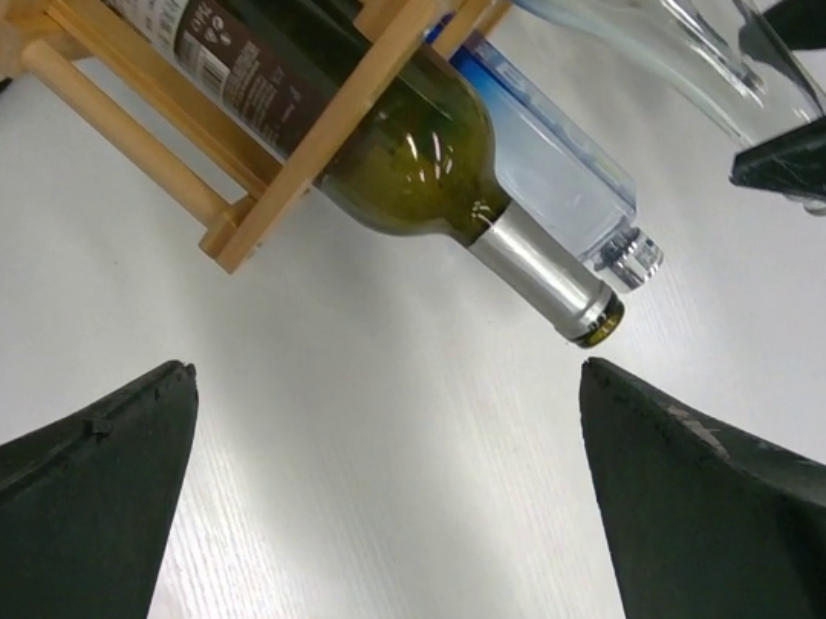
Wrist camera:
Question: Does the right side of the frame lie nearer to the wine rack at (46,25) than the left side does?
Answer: No

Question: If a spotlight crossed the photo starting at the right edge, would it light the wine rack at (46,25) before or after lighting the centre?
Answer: After

